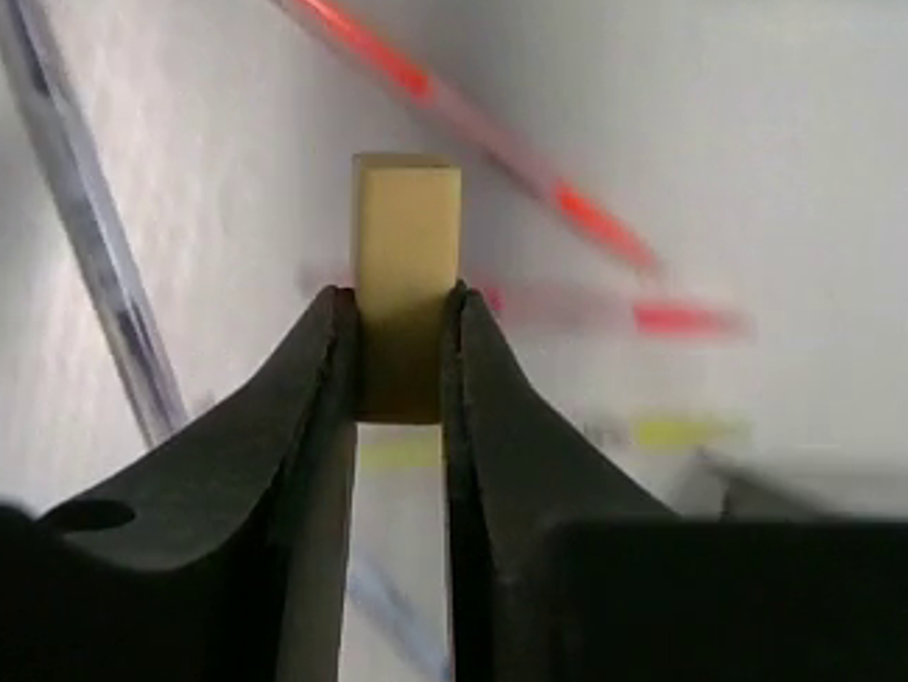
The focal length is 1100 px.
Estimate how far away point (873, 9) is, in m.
0.376
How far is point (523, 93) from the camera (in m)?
0.304
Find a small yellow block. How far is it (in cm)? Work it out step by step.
Position in the image: (409, 197)
Endpoints: (406, 155), (406, 423)
Span in the image = 423 - 155 = 268 px
Real span ≈ 3.4 cm
Distance = focal length × real span / span in the image = 1100 × 3.4 / 268 = 14.0 cm
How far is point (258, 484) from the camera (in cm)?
8.2
